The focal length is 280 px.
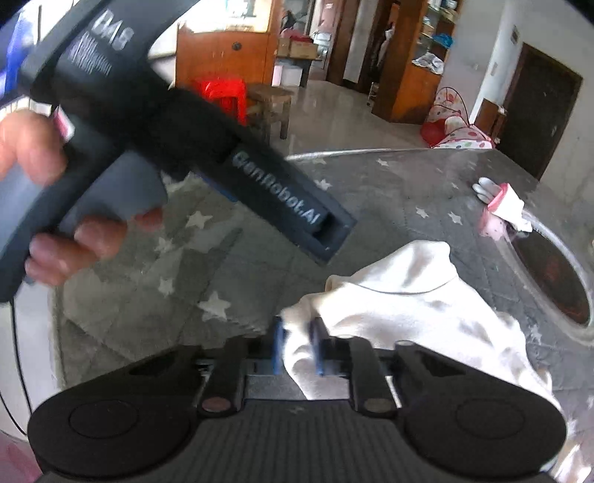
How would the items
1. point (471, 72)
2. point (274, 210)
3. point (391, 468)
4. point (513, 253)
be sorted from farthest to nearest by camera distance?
point (471, 72), point (513, 253), point (274, 210), point (391, 468)

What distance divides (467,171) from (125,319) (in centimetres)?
61.1

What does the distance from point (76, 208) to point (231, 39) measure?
2020 mm

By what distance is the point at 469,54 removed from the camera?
7.437ft

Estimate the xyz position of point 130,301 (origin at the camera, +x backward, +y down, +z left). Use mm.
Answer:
(-172, 32, 120)

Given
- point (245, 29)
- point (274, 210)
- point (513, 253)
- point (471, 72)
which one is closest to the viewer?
point (274, 210)

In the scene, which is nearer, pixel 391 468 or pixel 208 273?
pixel 391 468

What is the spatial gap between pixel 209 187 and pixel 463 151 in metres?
0.639

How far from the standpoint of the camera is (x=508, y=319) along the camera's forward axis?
189 millimetres

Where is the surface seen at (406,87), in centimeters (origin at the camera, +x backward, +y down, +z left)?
(-265.5, -201.9, -131.7)

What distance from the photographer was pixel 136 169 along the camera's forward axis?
0.309ft

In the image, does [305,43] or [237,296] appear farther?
[305,43]

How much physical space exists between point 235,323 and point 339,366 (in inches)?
4.13

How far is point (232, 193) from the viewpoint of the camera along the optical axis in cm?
8.7

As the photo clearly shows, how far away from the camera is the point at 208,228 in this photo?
23.6cm

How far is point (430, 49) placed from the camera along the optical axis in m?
2.539

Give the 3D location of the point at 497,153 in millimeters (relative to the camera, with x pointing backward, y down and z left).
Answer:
(-709, -353, -688)

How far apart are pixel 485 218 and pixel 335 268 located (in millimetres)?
291

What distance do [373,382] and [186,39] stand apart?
1.993 meters

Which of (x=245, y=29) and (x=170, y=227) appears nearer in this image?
(x=170, y=227)

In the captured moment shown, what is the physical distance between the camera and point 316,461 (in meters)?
0.040

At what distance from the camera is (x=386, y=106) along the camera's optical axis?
288.6 centimetres

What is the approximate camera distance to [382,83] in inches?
108.95
